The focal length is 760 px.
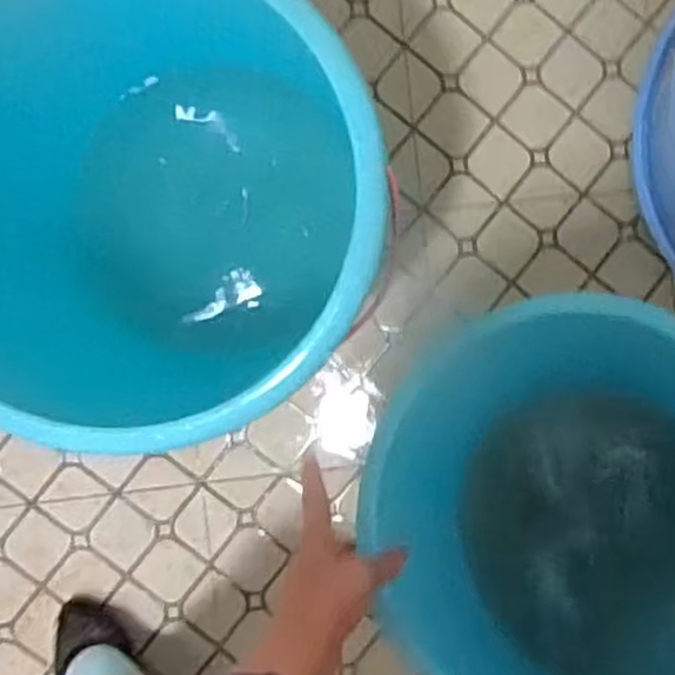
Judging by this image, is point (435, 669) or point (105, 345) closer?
point (435, 669)

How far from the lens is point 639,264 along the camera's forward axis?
0.870 meters

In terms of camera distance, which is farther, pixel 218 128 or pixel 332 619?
pixel 218 128

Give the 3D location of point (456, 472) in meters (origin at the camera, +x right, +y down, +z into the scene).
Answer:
(0.120, 0.129, 0.736)

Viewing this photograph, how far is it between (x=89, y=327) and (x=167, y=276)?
0.298 feet

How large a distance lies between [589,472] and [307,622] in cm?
35.0

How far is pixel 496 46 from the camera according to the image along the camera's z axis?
0.888 meters

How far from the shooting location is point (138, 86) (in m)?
0.783

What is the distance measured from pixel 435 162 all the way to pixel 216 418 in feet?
1.477

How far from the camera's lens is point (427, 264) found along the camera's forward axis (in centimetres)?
93.4

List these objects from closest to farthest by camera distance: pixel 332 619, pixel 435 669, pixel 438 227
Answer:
pixel 332 619 < pixel 435 669 < pixel 438 227

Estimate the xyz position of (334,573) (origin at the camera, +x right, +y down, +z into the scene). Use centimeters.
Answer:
(0.4, 15.4, 52.7)

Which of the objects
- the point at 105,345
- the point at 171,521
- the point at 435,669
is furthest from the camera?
the point at 171,521

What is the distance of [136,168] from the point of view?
2.644ft

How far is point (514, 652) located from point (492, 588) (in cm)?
6.0

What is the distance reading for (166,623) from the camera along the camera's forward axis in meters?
1.027

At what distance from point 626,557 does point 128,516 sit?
1.989 feet

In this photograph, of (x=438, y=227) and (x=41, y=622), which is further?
(x=41, y=622)

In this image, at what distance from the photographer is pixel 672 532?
2.309ft

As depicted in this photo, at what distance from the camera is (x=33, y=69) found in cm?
72.1

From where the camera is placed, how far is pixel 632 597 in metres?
0.711

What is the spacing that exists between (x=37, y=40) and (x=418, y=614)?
0.610m

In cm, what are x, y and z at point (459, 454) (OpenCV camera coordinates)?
(12.2, 11.2, 73.3)
